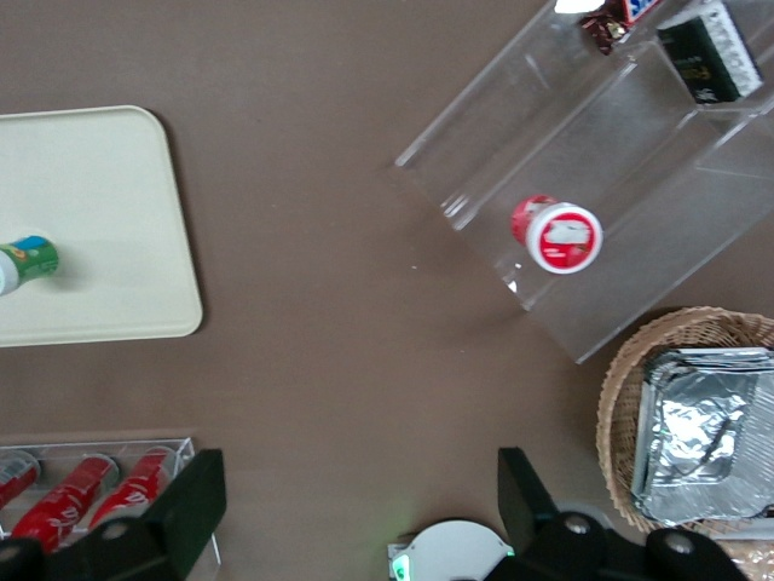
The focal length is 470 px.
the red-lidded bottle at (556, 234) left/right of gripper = right
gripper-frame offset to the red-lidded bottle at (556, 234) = right by 13.5 cm, then up by 7.0 cm, then forward by 21.4 cm
